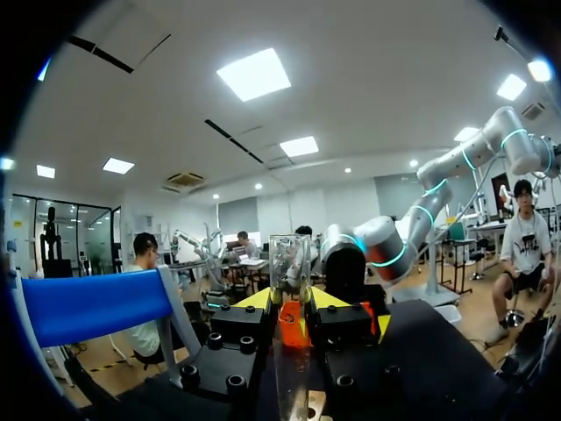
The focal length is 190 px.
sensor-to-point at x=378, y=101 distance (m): 1.9
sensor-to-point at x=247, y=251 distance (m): 2.9
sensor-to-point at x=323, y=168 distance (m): 4.2
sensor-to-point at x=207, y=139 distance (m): 2.5
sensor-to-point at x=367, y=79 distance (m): 1.5
